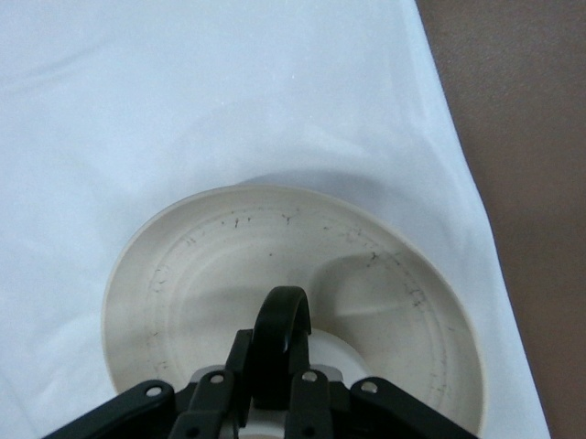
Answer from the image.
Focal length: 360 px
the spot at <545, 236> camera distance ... 179 millimeters
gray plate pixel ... <229, 256>
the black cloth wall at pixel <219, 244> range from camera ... Not in frame
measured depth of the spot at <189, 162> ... 216 millimeters
